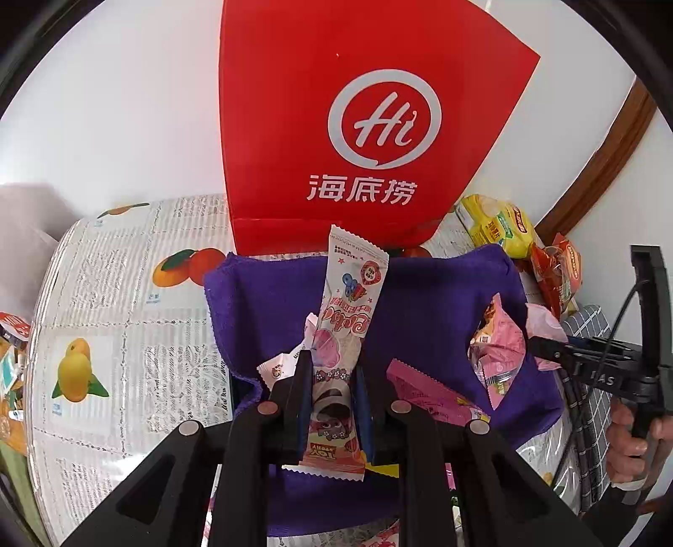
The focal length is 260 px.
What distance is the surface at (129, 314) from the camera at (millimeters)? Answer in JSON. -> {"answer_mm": 192}
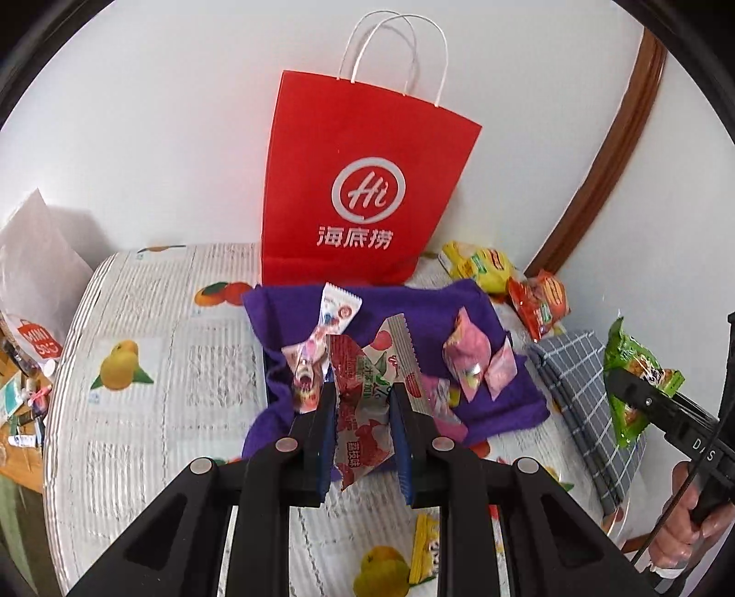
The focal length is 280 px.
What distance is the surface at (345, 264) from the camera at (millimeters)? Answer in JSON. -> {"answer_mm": 370}
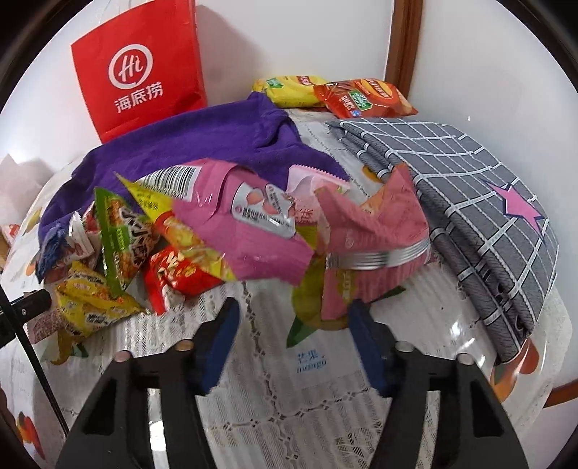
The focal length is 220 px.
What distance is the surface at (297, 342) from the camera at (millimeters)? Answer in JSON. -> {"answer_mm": 120}
